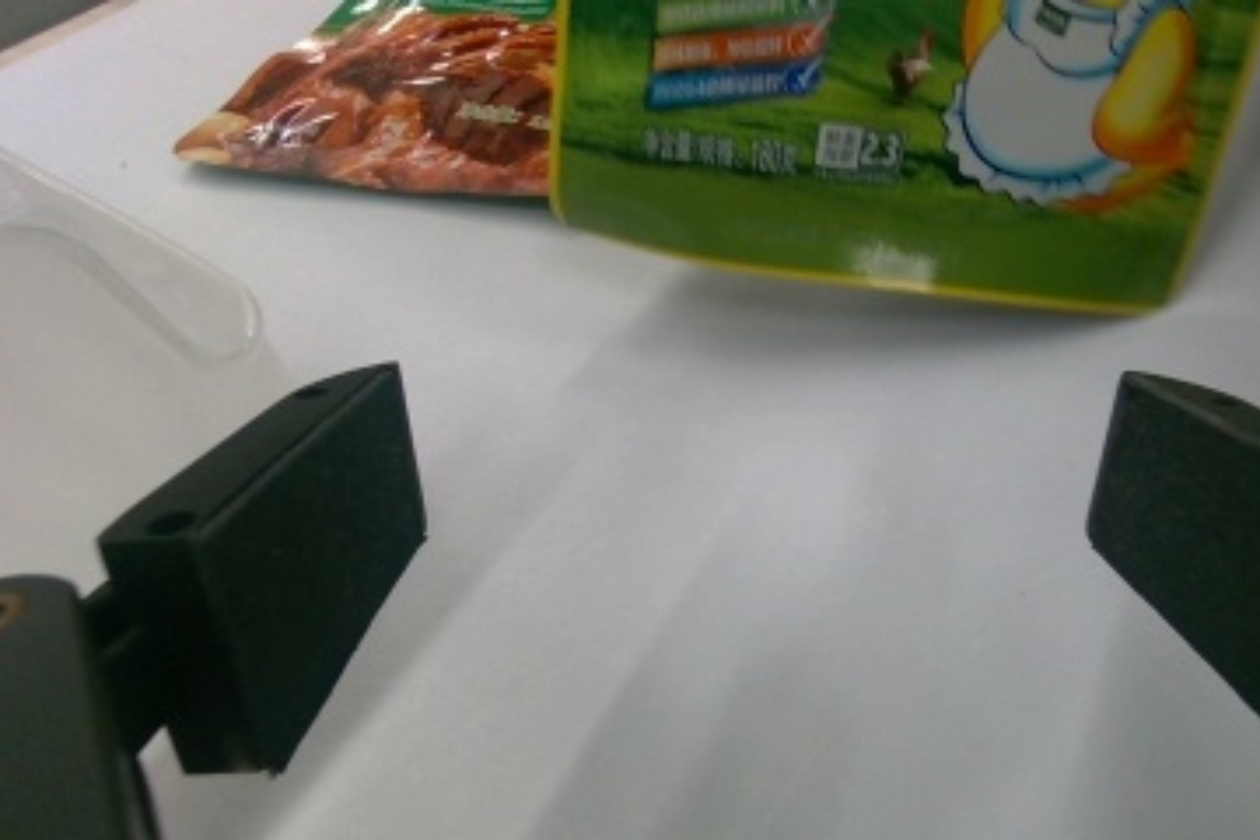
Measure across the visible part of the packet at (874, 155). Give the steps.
Physical size ≈ 15.0 cm
Edges: (558, 155), (1219, 155)
Size in the image = 1219 - 558 = 661 px
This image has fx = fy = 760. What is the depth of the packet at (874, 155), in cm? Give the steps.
Distance = focal length · physical size / size in the image = 760 · 15.0 / 661 = 17.2 cm
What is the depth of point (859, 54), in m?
0.164
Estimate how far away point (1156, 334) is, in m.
0.183
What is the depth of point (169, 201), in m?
0.256
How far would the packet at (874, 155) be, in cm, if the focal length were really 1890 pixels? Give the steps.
Distance = focal length · physical size / size in the image = 1890 · 15.0 / 661 = 42.9 cm
